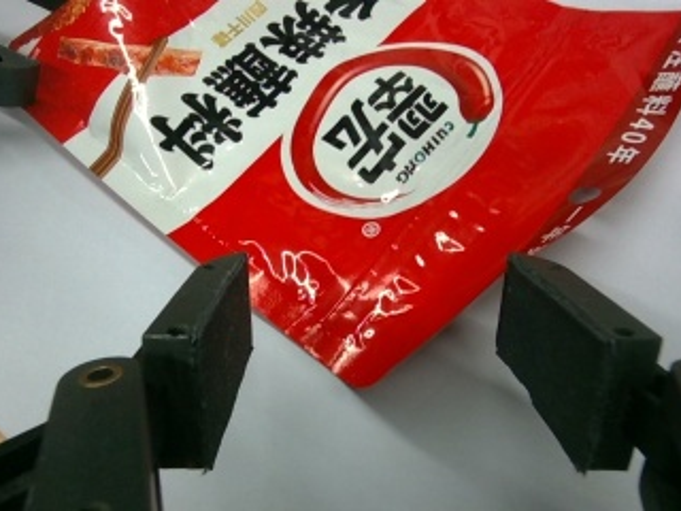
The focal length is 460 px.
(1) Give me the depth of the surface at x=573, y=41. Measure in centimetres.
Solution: Approximately 16 cm
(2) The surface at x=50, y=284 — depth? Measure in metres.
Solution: Approximately 0.14 m
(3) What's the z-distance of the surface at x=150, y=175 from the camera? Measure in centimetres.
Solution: Approximately 15 cm
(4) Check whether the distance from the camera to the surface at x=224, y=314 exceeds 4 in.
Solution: No
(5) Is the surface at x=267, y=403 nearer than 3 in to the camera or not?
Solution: No
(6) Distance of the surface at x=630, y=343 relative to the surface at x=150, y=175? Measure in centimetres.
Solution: Approximately 14 cm
